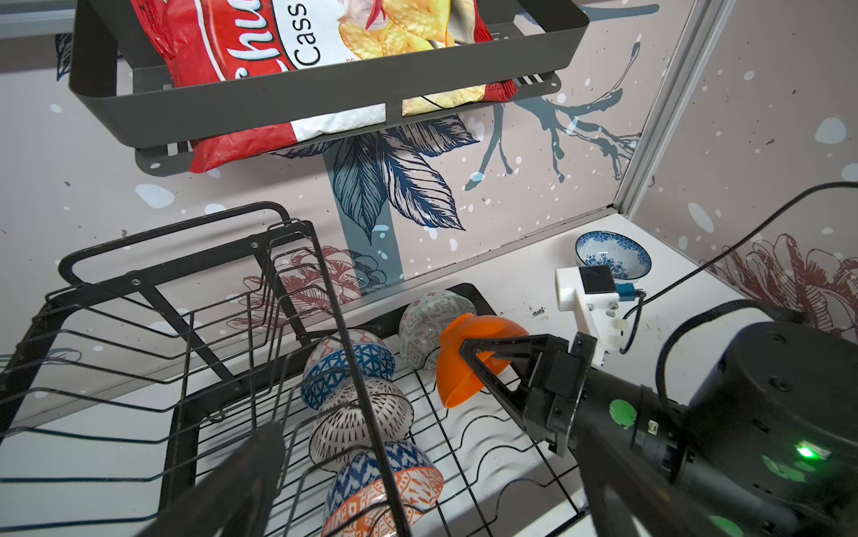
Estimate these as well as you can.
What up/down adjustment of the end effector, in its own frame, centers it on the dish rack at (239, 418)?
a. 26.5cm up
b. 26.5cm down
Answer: b. 26.5cm down
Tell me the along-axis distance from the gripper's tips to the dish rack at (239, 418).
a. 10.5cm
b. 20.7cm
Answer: b. 20.7cm
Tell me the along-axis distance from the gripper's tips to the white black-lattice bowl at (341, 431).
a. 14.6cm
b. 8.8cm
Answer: a. 14.6cm
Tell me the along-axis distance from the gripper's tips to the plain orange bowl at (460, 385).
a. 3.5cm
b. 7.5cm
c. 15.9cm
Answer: c. 15.9cm
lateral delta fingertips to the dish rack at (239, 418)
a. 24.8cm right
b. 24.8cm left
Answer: b. 24.8cm left
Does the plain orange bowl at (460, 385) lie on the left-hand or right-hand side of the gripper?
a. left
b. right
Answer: b. right
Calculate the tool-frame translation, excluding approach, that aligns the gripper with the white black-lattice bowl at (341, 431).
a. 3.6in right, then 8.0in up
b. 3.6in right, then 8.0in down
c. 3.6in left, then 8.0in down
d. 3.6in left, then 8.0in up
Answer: c. 3.6in left, then 8.0in down
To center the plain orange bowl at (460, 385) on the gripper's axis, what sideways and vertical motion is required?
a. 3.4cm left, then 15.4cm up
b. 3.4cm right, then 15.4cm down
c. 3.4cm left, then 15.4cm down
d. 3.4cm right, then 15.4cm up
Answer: b. 3.4cm right, then 15.4cm down
